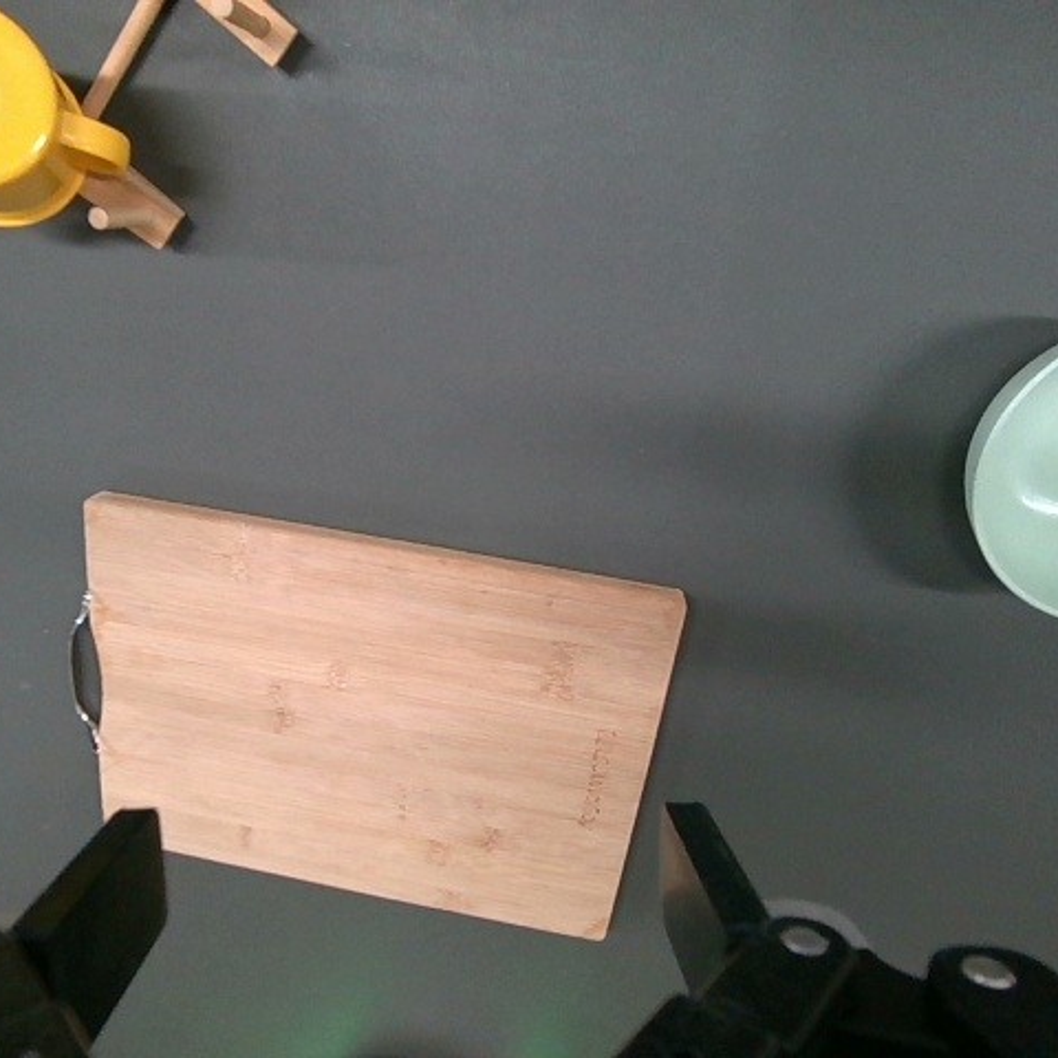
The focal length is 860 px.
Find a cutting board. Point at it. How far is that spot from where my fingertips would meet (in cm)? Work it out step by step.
Where the fingertips would meet: pixel (415, 861), depth ~ 16.4 cm
Cutting board: pixel (366, 715), depth ~ 48.9 cm
Forward = object depth - fingertip depth = 48.9 - 16.4 = 32.5 cm
Right of the fingertips ~ -4.8 cm
Down from the fingertips ~ 3.9 cm
Distance = sqrt(forward**2 + right**2 + down**2) = sqrt(32.5**2 + (-4.8)**2 + 3.9**2) = 33.1 cm
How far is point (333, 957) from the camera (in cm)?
57.9
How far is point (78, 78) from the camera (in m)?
0.400
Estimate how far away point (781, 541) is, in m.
0.432
